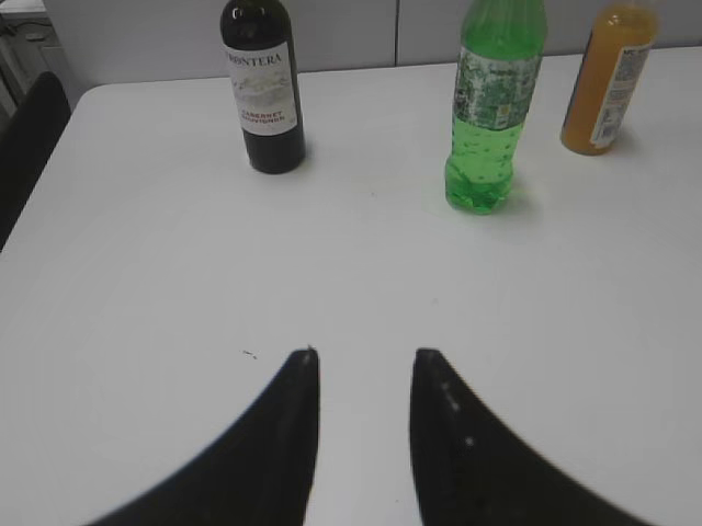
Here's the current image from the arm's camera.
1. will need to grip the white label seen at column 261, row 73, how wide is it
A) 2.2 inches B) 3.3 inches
A
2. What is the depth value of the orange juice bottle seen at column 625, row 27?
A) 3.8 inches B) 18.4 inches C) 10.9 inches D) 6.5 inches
B
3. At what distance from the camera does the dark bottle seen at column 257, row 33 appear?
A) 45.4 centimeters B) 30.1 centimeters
A
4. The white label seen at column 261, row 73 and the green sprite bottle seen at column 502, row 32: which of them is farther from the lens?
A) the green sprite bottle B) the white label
B
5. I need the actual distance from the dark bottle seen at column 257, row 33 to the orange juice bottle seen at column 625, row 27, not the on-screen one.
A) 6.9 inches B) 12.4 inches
B
